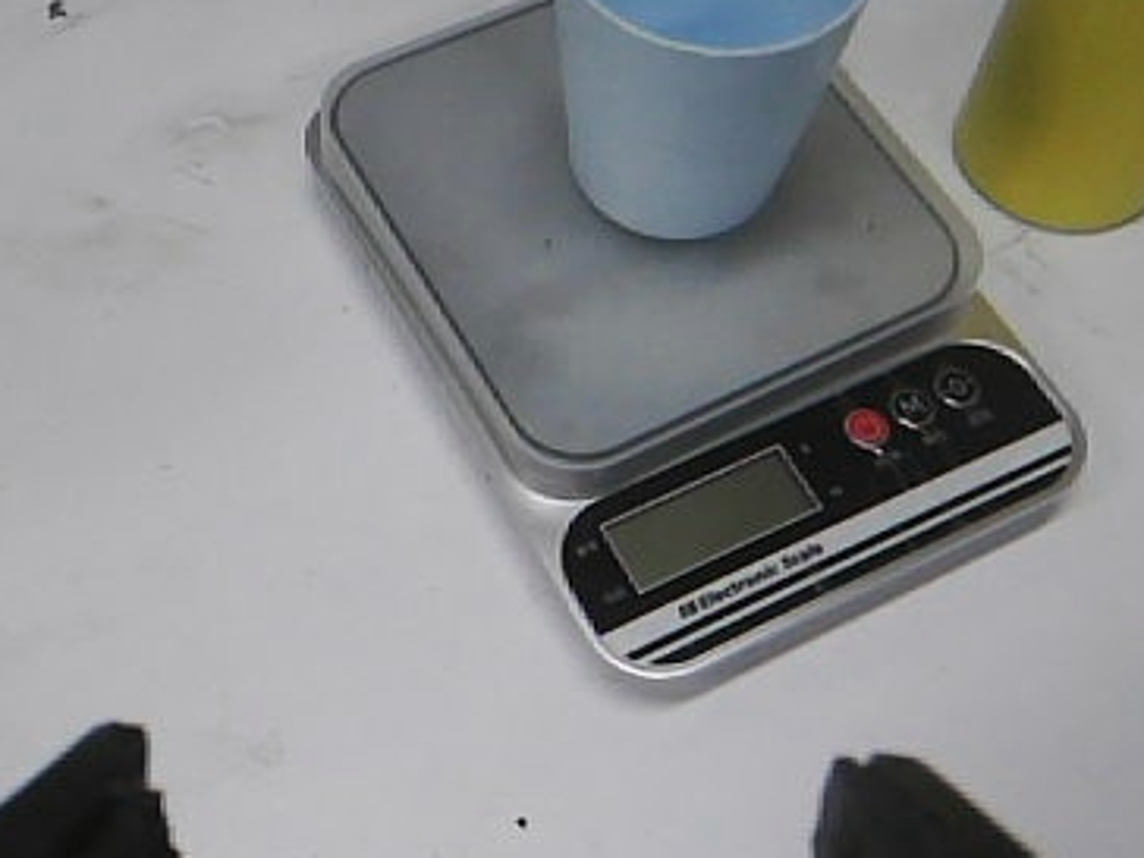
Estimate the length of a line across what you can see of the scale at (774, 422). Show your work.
True span ≈ 14.7 cm
Edges: (465, 423), (919, 167)
Span in pixels = √((919 − 465)² + (423 − 167)²) = 521 px
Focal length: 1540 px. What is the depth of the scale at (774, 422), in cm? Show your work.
Depth = focal length × true span ÷ span in pixels = 1540 × 14.7 ÷ 521 = 43.5 cm
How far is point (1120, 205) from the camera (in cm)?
45.7
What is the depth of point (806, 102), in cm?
36.3
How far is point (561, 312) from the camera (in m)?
0.401
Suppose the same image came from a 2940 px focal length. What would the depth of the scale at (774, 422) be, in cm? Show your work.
Depth = focal length × true span ÷ span in pixels = 2940 × 14.7 ÷ 521 = 83.0 cm
